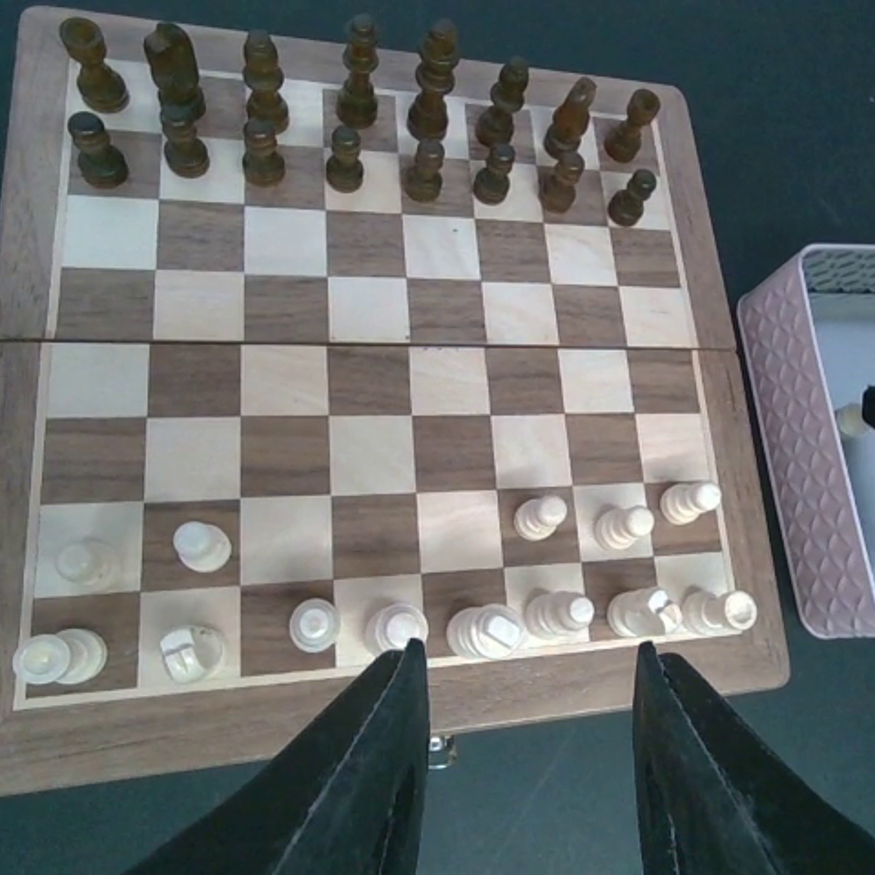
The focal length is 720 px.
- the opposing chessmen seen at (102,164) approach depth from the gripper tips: 20.0 centimetres
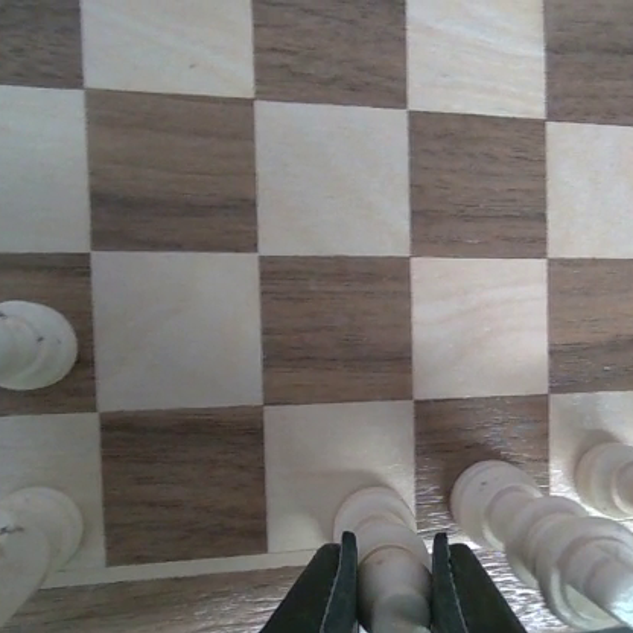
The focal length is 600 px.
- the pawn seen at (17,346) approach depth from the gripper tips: 1.0 centimetres
